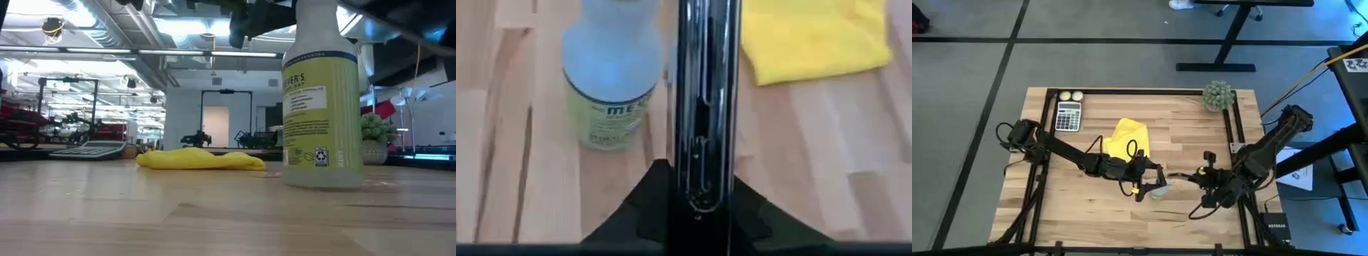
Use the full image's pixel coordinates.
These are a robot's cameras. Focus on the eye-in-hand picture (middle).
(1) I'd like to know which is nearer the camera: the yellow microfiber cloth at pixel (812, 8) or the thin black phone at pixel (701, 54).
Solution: thin black phone
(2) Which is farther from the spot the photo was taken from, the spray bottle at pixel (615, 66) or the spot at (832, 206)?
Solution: spot at (832, 206)
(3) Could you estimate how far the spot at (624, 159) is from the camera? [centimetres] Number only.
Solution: 31.3
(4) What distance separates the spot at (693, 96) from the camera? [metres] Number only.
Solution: 0.069
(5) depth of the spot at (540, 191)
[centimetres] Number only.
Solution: 28.8
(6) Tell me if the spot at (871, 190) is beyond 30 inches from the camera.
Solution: No.
